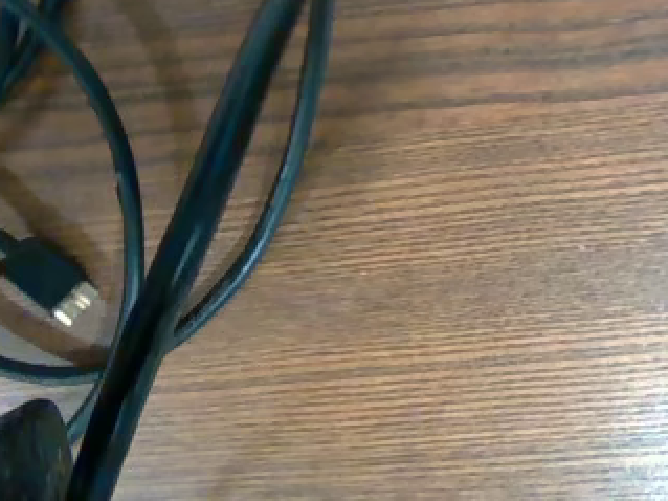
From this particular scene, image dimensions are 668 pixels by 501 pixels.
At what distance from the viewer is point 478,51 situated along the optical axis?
0.617ft

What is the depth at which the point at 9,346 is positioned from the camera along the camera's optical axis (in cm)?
22.7

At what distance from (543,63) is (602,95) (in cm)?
1.9

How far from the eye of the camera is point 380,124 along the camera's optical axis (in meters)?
0.20

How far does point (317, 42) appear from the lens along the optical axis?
19.6 centimetres

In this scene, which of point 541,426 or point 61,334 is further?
point 61,334

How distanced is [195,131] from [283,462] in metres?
0.10

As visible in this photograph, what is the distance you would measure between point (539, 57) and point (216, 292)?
11.6cm

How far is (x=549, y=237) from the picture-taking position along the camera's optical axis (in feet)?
0.62

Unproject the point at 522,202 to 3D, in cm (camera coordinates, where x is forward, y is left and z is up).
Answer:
(19.0, -5.4, 1.4)

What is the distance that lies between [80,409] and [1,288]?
0.05m

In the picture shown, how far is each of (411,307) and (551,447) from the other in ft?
0.19

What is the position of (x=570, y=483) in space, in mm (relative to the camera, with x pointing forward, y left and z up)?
(194, -69, -67)

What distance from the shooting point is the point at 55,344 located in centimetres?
22.4

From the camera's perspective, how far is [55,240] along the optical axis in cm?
22.1

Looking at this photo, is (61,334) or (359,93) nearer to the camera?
(359,93)

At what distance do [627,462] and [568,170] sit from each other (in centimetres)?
8.5

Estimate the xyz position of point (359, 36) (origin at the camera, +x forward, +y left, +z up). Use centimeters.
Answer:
(19.5, -0.8, 6.2)

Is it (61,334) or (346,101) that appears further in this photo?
(61,334)

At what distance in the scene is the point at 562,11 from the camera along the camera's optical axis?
0.598ft

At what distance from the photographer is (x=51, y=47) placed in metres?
0.20
